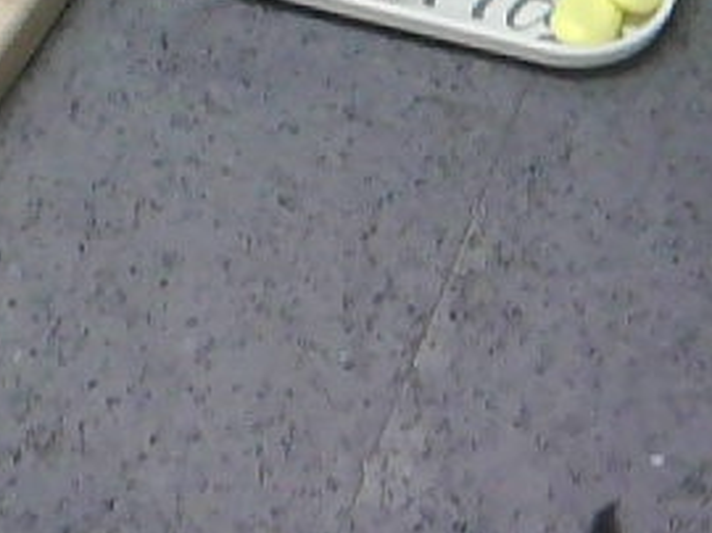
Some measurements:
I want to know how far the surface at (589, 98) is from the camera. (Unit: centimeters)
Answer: 42
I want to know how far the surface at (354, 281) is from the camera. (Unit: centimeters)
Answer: 38
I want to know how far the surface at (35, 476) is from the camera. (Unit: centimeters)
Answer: 35
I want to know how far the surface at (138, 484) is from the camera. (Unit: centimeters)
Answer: 35
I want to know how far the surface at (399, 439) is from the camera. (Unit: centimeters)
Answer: 35
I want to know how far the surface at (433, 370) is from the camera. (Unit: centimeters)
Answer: 36
